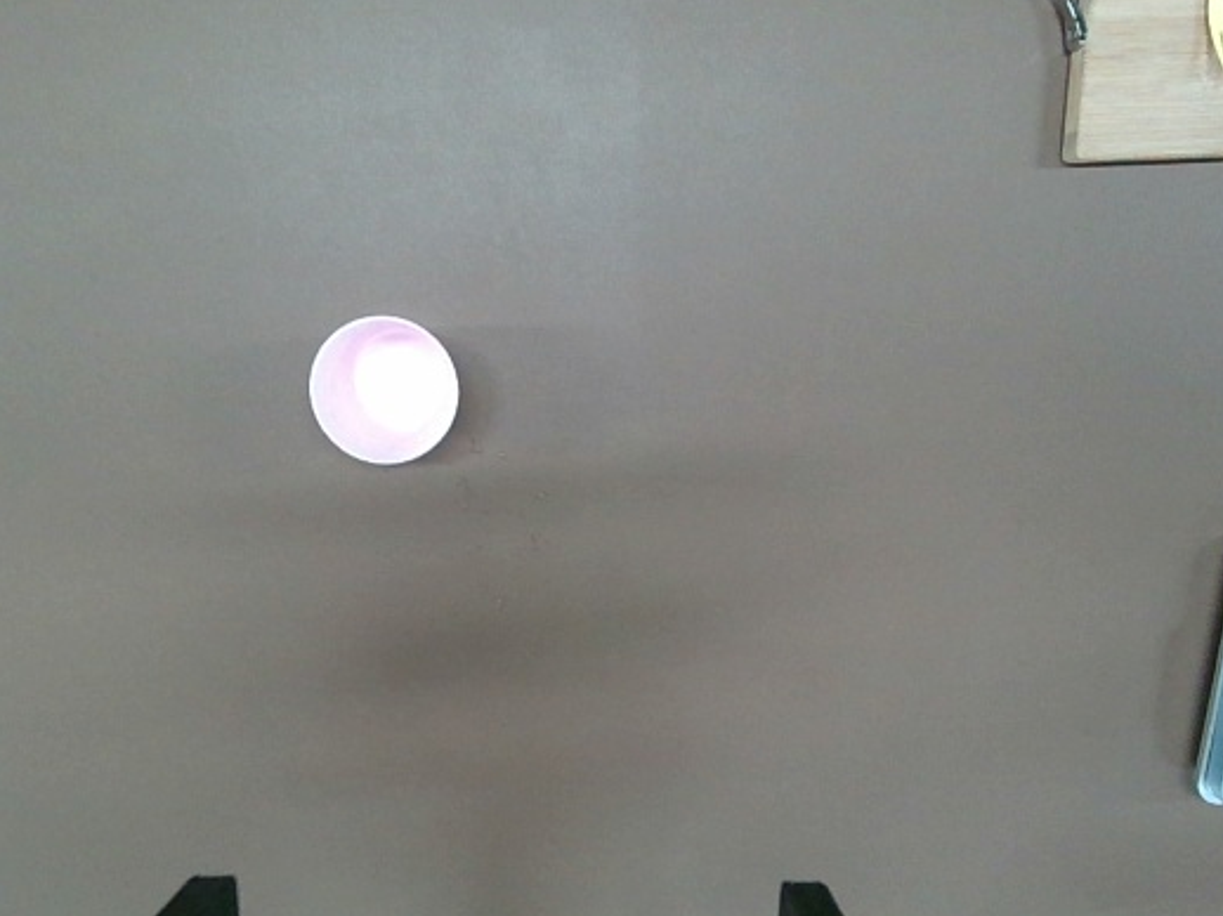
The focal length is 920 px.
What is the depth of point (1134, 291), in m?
0.564
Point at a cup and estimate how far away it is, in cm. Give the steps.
Location: (383, 390)
Edges: (308, 391), (459, 391)
Span in the image = 459 - 308 = 151 px
Physical span ~ 8.0 cm
Distance from the camera = focal length * physical span / span in the image = 920 * 8.0 / 151 = 48.7 cm
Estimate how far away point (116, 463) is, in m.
0.559
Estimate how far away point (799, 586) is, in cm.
60.9
